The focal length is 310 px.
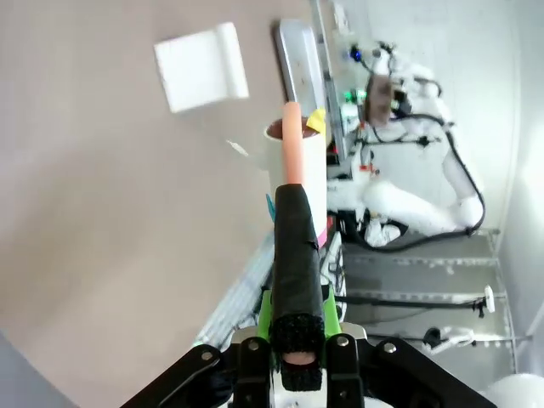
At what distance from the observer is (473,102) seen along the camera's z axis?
9.591 ft

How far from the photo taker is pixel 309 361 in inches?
4.09

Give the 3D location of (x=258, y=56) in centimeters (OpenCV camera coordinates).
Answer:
(-2.9, -34.1, 63.4)

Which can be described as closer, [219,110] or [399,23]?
[219,110]

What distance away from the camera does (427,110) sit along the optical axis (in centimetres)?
101.3

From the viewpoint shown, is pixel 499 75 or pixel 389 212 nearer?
pixel 389 212

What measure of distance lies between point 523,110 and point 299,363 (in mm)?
3980

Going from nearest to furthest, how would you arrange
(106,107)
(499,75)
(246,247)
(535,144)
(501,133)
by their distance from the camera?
(106,107)
(246,247)
(535,144)
(499,75)
(501,133)

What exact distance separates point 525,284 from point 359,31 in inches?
132.86

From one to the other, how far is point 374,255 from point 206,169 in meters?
3.90

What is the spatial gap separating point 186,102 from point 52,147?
20.3cm

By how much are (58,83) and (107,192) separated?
0.14 m

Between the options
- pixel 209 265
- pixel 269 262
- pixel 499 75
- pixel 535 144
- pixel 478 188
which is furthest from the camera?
pixel 499 75

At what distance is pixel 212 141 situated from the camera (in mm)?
499

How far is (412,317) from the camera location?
3.02 meters

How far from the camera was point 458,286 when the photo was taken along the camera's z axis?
312.3 cm

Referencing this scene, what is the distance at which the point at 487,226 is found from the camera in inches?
140.09

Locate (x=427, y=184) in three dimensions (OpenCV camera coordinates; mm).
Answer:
(2037, -320, 3664)

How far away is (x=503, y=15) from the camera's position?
225.4 centimetres

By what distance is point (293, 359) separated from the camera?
104 mm

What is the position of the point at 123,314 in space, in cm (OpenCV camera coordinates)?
(-18.3, 13.1, 33.6)

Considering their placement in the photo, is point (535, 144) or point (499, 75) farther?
point (499, 75)

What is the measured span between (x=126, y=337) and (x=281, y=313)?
1.062ft
